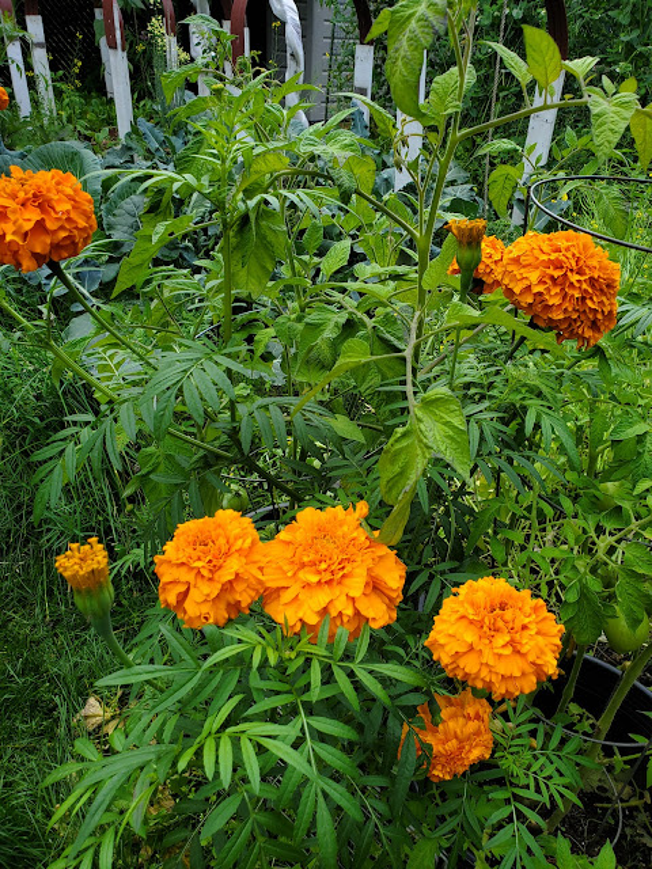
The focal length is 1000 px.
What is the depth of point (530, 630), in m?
0.64
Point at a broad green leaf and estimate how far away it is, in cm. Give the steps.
Location: (423, 444)
Edges: (382, 494), (459, 403)
Size in pixels = sqrt((459 - 382)^2 + (494 - 403)^2) = 119 px
Real size: about 7.5 cm
Depth = focal length * real size / size in pixels = 1000 * 7.5 / 119 = 63.0 cm
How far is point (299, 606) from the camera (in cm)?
63.1
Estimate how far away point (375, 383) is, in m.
0.75
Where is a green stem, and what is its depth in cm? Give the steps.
Location: (227, 284)
Edges: (224, 217), (227, 342)
Size in pixels = sqrt((227 - 224)^2 + (342 - 217)^2) = 125 px
Real size: about 9.9 cm
Depth = focal length * real size / size in pixels = 1000 * 9.9 / 125 = 79.2 cm
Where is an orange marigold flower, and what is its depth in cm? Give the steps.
Location: (332, 573)
Edges: (265, 560), (402, 588)
Size in pixels = sqrt((402 - 265)^2 + (588 - 560)^2) = 140 px
Real size: about 9.0 cm
Depth = focal length * real size / size in pixels = 1000 * 9.0 / 140 = 64.3 cm
